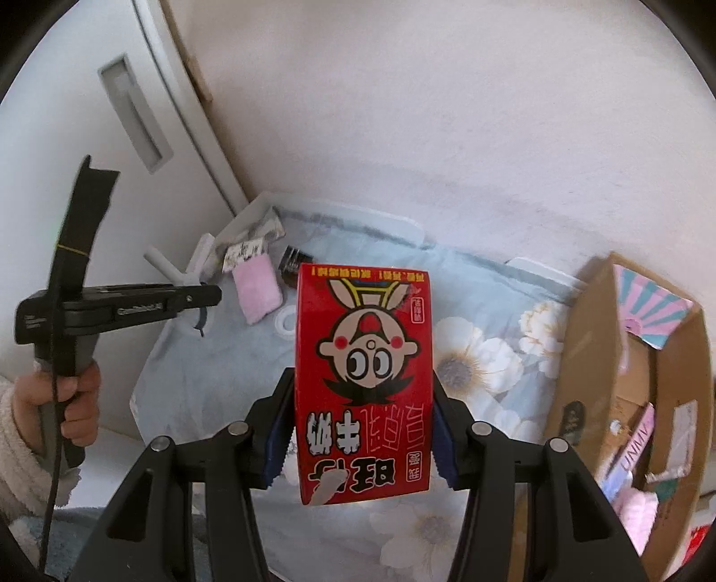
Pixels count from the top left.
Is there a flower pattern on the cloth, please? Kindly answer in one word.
Yes
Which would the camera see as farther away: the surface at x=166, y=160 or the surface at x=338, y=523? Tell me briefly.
The surface at x=166, y=160 is the more distant one.
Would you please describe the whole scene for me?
A black two-fingered gripper holds a red carton with an upside-down cartoon face above a pale blue floral cloth. A hand on the left grips a black device with a cable, and an open cardboard box holding assorted items stands on the right. Behind them are a plain pale wall and a white door or panel.
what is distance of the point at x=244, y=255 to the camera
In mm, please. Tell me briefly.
It's about 357 mm away.
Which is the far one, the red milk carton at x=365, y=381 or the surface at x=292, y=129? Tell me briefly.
The surface at x=292, y=129, I'd say.
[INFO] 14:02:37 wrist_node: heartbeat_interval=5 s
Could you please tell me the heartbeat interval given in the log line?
The heartbeat interval is 5 s.
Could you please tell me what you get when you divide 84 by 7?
Twelve
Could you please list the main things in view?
Red carton, black gripper, cardboard box, floral cloth, hand holding a black device
